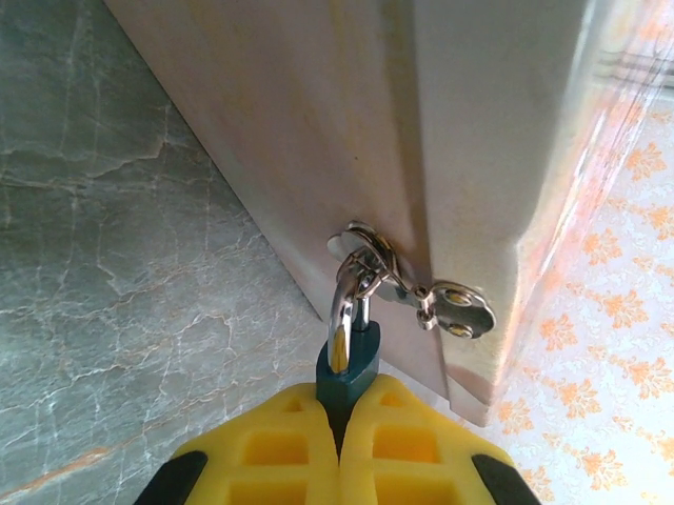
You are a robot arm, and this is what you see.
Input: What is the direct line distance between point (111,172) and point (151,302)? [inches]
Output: 1.6 inches.
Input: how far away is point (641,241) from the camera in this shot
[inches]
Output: 23.4 inches.
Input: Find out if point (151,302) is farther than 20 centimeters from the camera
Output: Nope.
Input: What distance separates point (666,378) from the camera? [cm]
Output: 55.0 centimeters.
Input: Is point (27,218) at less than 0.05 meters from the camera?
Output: Nope.
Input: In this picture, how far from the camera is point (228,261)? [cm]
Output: 13.5 centimeters.
